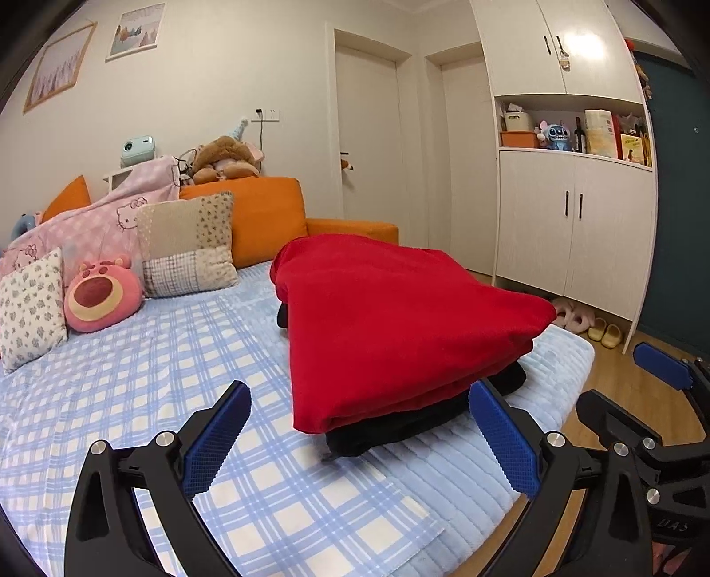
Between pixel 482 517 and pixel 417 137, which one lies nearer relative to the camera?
pixel 482 517

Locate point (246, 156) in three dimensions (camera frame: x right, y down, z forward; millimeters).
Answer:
(-553, -737, 1122)

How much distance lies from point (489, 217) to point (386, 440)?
7.261 ft

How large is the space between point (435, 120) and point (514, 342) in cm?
235.7

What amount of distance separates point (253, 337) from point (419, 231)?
2.052 metres

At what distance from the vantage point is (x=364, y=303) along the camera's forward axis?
0.261 m

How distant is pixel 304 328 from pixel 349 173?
73.54 inches

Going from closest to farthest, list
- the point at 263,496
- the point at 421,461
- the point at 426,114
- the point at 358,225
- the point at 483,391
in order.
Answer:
1. the point at 483,391
2. the point at 263,496
3. the point at 421,461
4. the point at 358,225
5. the point at 426,114

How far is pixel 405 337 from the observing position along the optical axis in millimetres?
224

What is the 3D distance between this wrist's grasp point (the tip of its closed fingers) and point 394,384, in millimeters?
80

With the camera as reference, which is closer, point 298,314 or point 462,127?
point 298,314

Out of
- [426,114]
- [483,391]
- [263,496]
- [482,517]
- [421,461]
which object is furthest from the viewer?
[426,114]

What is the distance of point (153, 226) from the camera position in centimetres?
75.8

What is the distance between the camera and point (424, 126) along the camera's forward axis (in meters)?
1.862

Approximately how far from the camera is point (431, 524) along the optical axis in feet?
0.577

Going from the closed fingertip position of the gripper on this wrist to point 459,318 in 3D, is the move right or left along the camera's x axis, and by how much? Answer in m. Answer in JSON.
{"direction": "right", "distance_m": 0.095}

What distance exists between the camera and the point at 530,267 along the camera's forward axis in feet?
4.491

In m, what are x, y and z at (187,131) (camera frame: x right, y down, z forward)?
(-0.888, -0.911, 0.999)

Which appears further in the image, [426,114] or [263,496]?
[426,114]

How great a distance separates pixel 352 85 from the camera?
157.8 cm

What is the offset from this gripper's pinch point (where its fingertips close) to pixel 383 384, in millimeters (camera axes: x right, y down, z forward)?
(19, 24, 69)

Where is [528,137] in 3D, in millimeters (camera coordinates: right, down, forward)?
(967, -956, 1105)

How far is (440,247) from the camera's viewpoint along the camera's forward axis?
7.828 ft

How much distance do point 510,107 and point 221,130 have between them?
66.33 inches

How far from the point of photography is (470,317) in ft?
0.798

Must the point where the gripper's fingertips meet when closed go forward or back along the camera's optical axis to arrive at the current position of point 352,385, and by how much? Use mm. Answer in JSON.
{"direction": "forward", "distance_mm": 67}

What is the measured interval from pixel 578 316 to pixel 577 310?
0.123ft
